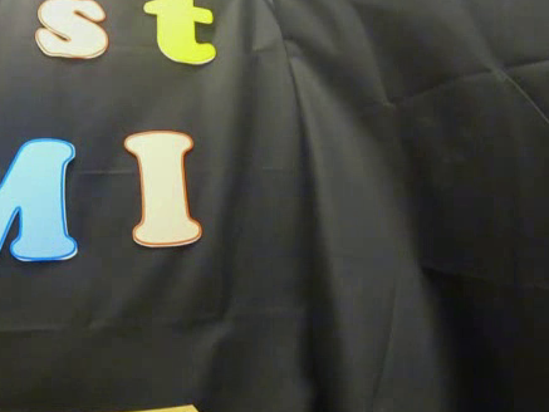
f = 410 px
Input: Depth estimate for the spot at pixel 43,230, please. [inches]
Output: 29
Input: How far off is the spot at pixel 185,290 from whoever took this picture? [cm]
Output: 88
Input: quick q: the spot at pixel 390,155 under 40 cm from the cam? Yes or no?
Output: No
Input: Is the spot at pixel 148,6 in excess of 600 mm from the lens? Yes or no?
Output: Yes
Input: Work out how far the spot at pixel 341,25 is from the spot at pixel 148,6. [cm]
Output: 54
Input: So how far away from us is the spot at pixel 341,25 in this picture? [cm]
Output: 104
